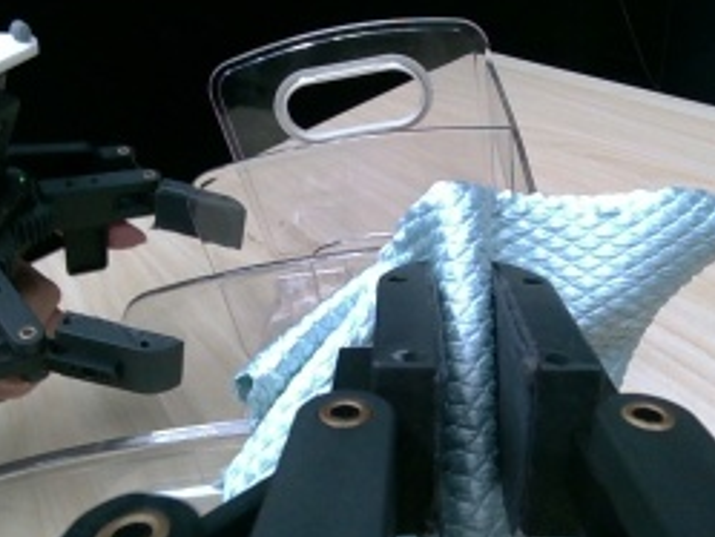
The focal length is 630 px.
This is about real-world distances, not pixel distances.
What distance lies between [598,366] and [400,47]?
0.262 meters

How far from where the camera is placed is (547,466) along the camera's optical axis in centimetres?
7.1

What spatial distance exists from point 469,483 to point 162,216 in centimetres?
23.3

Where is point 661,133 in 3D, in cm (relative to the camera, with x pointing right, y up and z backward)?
(23.1, 10.3, -45.9)

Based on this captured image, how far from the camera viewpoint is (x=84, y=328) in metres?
0.211

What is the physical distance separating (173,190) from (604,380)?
24.1 cm

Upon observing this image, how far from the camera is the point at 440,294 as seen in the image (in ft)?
0.330

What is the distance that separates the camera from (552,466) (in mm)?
71

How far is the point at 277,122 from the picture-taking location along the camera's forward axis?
1.032ft

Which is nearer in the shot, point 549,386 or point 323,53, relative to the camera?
point 549,386

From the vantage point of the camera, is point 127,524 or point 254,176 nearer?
point 127,524

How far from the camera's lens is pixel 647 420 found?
0.065m

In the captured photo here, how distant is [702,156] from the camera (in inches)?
16.65

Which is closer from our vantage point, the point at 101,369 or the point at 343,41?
the point at 101,369

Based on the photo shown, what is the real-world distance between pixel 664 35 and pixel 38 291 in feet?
5.331

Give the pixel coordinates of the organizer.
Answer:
(363,182)

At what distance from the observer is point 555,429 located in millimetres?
69

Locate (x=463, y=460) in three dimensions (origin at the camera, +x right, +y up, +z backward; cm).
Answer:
(1.4, -2.6, -8.3)

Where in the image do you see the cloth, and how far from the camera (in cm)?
(607, 254), 11.1 cm
